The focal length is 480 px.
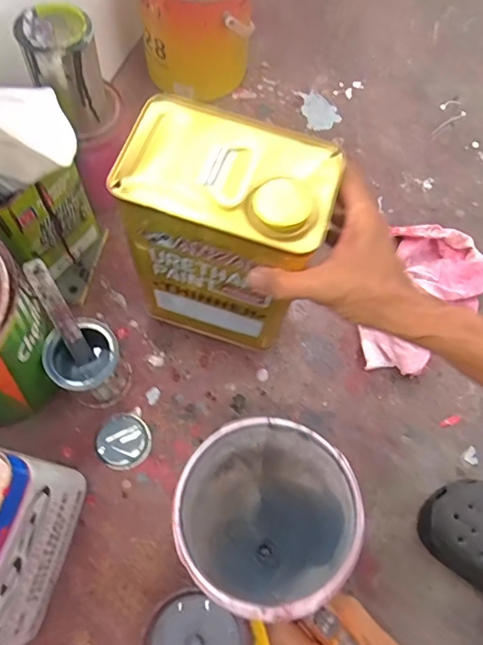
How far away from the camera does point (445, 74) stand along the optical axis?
81.0 cm

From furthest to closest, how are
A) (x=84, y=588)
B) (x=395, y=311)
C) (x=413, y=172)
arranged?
(x=413, y=172)
(x=84, y=588)
(x=395, y=311)

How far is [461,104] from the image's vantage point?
802 millimetres

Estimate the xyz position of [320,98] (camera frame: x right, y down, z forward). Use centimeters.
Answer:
(13.0, -37.0, 78.5)

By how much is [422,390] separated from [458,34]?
0.698 m

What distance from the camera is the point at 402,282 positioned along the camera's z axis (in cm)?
38.9

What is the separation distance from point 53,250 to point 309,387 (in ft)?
1.172

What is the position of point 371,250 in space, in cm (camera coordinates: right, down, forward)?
(10.4, -5.8, 38.0)

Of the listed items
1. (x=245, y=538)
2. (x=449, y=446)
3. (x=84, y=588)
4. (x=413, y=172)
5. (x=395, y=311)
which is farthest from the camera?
(x=413, y=172)

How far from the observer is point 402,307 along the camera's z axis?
384 millimetres

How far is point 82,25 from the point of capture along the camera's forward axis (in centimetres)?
48.3

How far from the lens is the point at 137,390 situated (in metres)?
0.583

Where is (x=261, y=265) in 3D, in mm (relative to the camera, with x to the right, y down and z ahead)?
(17, -47, 389)

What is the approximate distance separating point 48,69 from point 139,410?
0.385 metres

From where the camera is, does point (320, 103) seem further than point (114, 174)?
Yes

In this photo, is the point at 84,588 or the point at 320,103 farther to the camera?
the point at 320,103

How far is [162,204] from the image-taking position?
35.7cm

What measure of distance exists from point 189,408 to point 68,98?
1.233ft

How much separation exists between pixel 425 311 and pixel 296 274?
10.8cm

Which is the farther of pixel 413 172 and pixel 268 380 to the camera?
pixel 413 172

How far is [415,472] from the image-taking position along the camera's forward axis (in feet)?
1.895

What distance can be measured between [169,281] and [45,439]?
252 mm

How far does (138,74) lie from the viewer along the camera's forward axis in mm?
768
